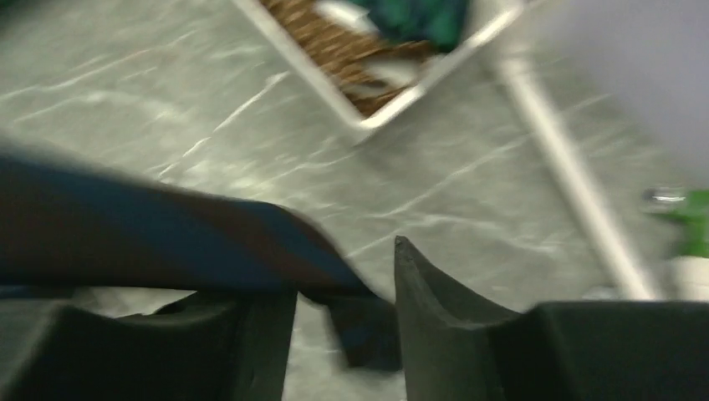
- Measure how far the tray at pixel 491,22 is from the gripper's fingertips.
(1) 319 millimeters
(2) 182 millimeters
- (1) 319 millimeters
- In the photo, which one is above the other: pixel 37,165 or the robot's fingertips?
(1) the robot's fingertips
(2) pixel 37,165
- (2) pixel 37,165
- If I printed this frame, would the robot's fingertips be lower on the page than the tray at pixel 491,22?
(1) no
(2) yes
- (2) yes
